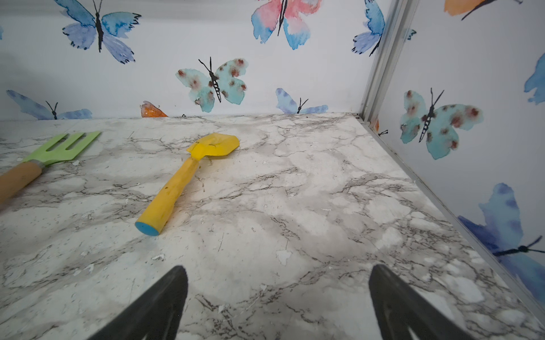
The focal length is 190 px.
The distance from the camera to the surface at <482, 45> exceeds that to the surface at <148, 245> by 68 mm.
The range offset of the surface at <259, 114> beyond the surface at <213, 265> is 283 mm.
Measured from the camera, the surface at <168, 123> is 396 mm away.
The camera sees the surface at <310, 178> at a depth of 288 mm.
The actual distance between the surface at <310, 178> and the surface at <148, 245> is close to 216 mm.
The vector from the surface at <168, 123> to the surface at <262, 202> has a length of 283 mm.
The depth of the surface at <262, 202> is 251 mm.
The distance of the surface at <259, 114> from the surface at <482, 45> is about 390 mm.
